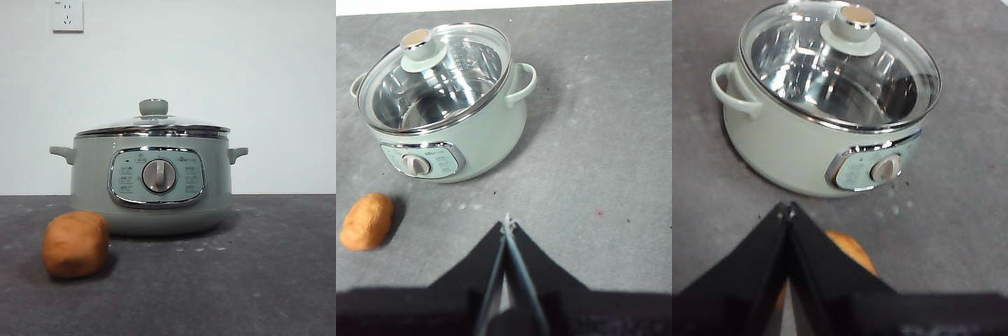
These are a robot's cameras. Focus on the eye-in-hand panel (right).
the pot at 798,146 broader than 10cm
Yes.
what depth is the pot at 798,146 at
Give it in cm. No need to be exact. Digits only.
42
